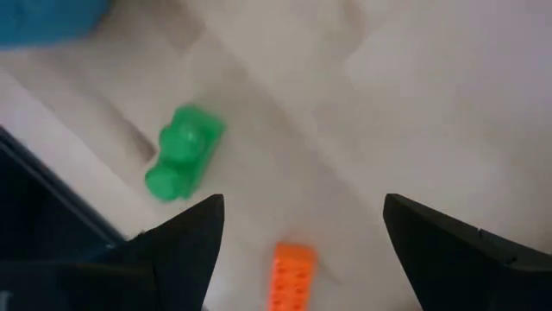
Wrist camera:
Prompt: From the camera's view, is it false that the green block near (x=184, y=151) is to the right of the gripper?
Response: yes

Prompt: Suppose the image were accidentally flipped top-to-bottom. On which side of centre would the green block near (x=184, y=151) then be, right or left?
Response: left

